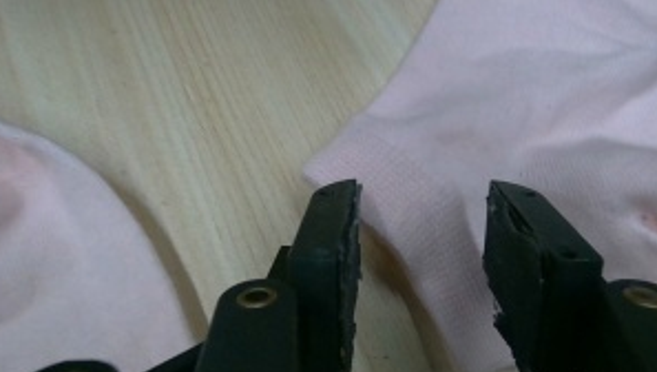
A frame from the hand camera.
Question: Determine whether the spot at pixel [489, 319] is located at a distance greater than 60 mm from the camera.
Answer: Yes.

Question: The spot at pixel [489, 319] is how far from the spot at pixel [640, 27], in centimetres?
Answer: Roughly 10.3 cm.

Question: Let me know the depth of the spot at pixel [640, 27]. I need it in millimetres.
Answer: Roughly 134 mm.

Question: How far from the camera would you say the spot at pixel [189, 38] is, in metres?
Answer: Roughly 0.138 m.

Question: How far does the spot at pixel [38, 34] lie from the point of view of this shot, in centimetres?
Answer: Roughly 14.0 cm.

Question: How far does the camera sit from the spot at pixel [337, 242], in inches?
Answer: Roughly 2.9 in.

